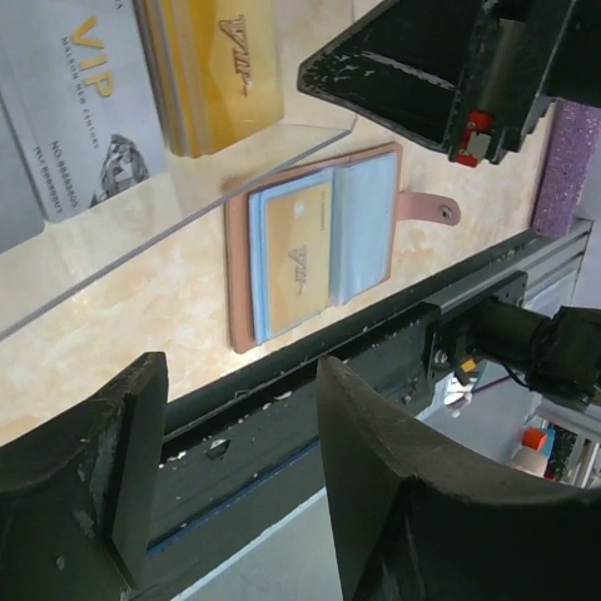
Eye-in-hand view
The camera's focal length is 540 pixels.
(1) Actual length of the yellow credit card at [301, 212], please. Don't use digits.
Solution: three inches
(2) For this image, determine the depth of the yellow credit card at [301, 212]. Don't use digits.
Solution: thirteen inches
